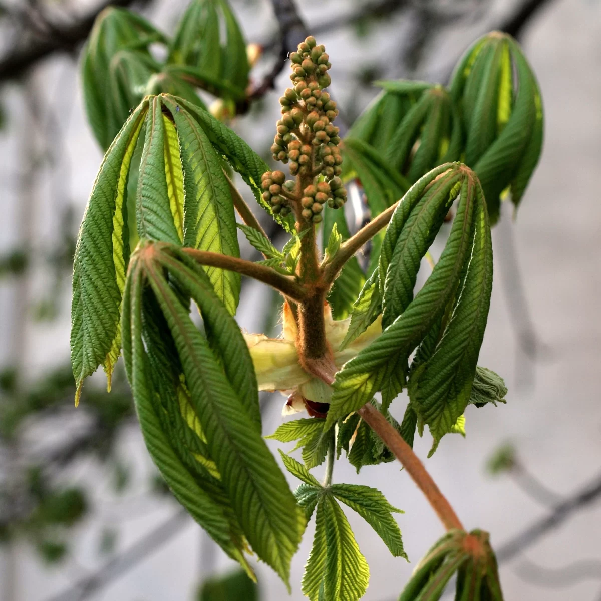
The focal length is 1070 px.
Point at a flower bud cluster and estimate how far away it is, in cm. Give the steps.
Location: (310, 132)
Edges: (306, 39), (313, 221)
Span in pixels = √((313 - 306)² + (221 - 39)²) = 182 px
Actual span ≈ 4.9 cm
Distance from the camera = focal length · actual span / span in pixels = 1070 · 4.9 / 182 = 28.8 cm
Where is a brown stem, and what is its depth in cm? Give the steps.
Location: (411, 465)
Edges: (365, 405), (459, 529)
Span in pixels = √((459 - 365)² + (529 - 405)²) = 156 px
Actual span ≈ 4.1 cm
Distance from the camera = focal length · actual span / span in pixels = 1070 · 4.1 / 156 = 28.1 cm
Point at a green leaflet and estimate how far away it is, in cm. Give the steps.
Location: (232, 438)
Edges: (146, 248), (288, 577)
Span in pixels = √((288 - 146)² + (577 - 248)²) = 358 px
Actual span ≈ 8.8 cm
Distance from the camera = focal length · actual span / span in pixels = 1070 · 8.8 / 358 = 26.3 cm
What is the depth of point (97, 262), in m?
0.301
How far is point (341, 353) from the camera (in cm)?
32.1
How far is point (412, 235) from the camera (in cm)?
29.2
